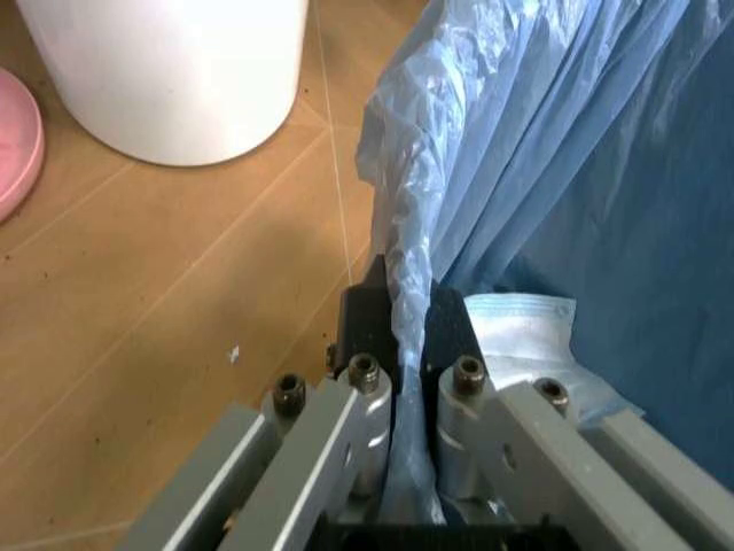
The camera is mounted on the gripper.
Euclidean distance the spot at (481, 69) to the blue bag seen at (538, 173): 7.4 centimeters
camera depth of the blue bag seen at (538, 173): 19.1 centimeters
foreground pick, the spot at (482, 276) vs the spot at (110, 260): the spot at (482, 276)
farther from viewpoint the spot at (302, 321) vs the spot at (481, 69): the spot at (302, 321)
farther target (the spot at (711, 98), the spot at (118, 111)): the spot at (118, 111)
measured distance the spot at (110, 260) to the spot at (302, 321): 22.7 centimeters
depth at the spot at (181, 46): 38.5 centimeters
